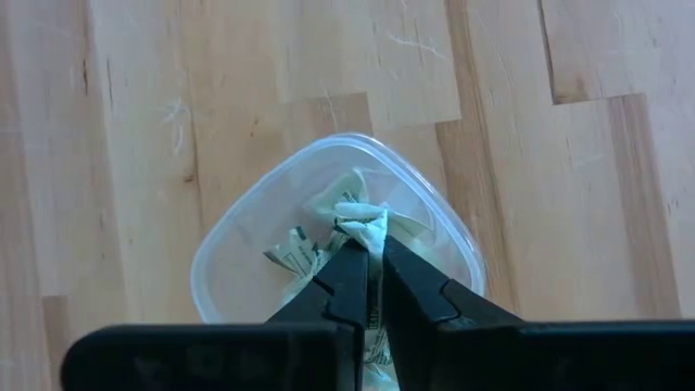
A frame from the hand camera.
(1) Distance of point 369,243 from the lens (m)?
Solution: 0.096 m
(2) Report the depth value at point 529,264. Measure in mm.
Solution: 166 mm
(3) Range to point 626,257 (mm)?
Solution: 163 mm
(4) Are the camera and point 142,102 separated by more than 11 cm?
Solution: Yes
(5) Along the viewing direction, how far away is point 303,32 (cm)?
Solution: 17.3 cm
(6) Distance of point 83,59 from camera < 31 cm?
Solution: Yes
